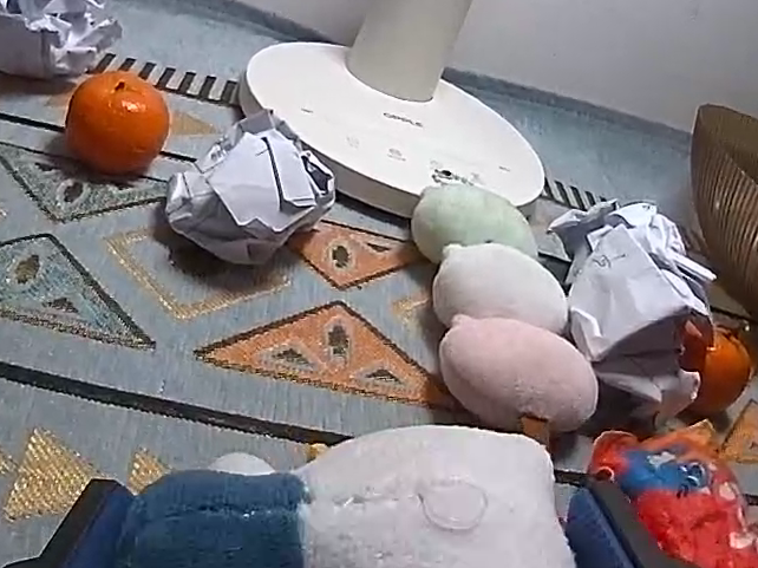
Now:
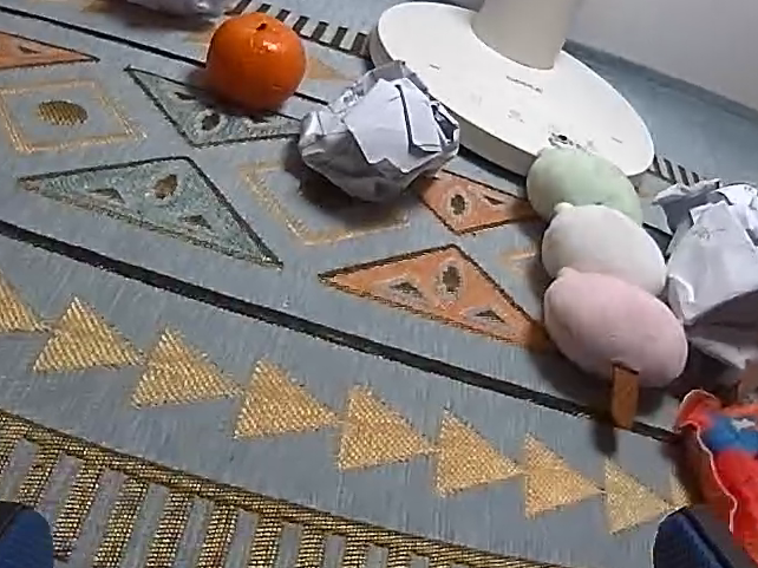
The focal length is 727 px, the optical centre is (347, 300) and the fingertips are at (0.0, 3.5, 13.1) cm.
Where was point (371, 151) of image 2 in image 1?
[239, 212]
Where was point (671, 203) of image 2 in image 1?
[566, 230]
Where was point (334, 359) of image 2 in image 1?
[218, 444]
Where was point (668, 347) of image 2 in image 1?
[577, 388]
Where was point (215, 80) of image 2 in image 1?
[76, 147]
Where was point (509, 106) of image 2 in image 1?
[388, 145]
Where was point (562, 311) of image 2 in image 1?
[460, 362]
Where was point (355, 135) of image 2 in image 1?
[222, 196]
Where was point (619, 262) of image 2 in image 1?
[516, 302]
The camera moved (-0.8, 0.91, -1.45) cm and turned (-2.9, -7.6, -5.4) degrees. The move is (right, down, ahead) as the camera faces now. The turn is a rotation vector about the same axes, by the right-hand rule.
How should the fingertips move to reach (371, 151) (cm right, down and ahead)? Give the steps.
Match in image 1: (239, 212)
Lens distortion: small
With the camera's turn undone = (239, 212) rotated by (2.9, 7.6, 5.4) degrees = (346, 170)
Disparity in x = 346 - 371 = -25 px
Pixels from centre = 346 - 347 = -1 px
Depth = (focal length * move right - pixels from centre * move ahead) / disparity = (727 * (-0.8) - (-1) * (-1.45)) / (-25) = (-581.6 - 1.45) / (-25) = -583.05 / (-25) = 23.3 cm
Right of the camera = (x - centre x) * depth / focal length = (371 - 347) * 23.3 / 727 = 0.8 cm
Down from the camera = (y - centre y) * depth / focal length = (151 - 300) * 23.3 / 727 = -4.8 cm
Offset = (right, down, depth) - fingertips = (0.8, -4.8, 23.3) - (0.0, 3.5, 13.1) = (0.8, -8.3, 10.2) cm
If I closed now, would that point be between the fingertips? no
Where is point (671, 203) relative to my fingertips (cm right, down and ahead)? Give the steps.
Match in image 1: (566, 230)
Lens distortion: too large to triangulate
Depth ~ 29.0 cm
Right of the camera ~ 14.0 cm
Down from the camera ~ -4.2 cm
Offset = (right, down, depth) - fingertips = (14.0, -4.2, 29.0) - (0.0, 3.5, 13.1) = (14.0, -7.7, 15.9) cm
If I closed now, would that point be between the fingertips? no
